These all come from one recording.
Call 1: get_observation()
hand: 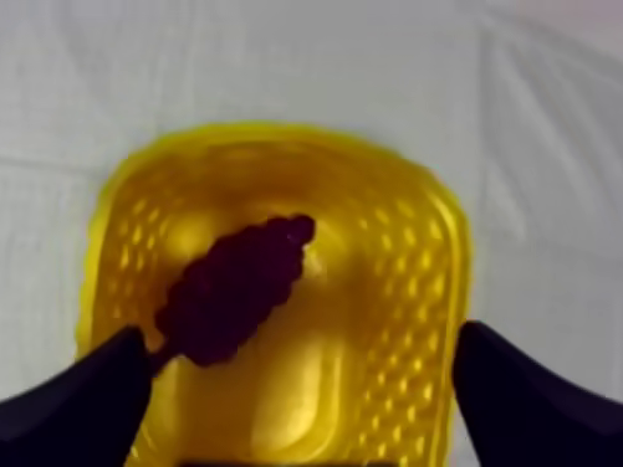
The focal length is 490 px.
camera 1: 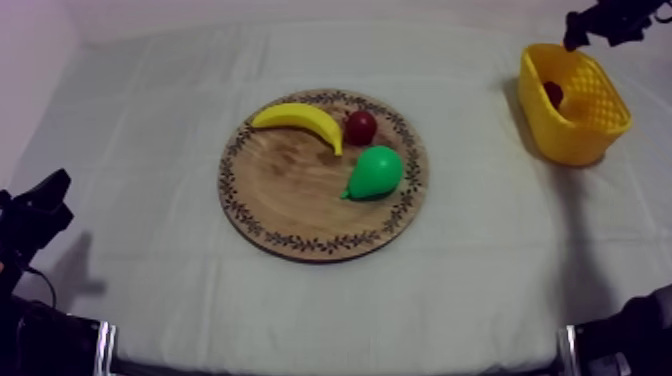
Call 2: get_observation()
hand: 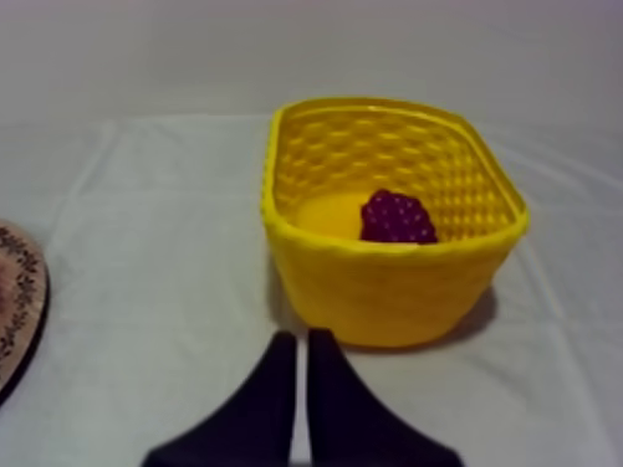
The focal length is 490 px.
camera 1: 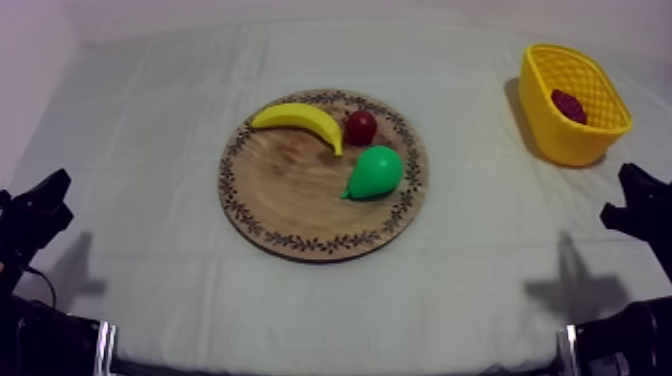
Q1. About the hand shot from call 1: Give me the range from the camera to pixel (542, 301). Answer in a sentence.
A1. From the lens, pixel (542, 301) is about 32.5 cm away.

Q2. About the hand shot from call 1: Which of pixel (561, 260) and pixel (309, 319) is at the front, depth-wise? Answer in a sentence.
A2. In the depth comparison of pixel (561, 260) and pixel (309, 319), the closer one is pixel (309, 319).

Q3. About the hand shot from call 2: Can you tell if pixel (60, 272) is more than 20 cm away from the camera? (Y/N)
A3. Y.

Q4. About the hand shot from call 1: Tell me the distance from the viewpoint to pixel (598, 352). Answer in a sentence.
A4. From where the picture was taken, pixel (598, 352) is about 32.9 cm away.

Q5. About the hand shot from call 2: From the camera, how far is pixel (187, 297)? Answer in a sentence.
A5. The distance between the camera and pixel (187, 297) comes out to 33.9 cm.

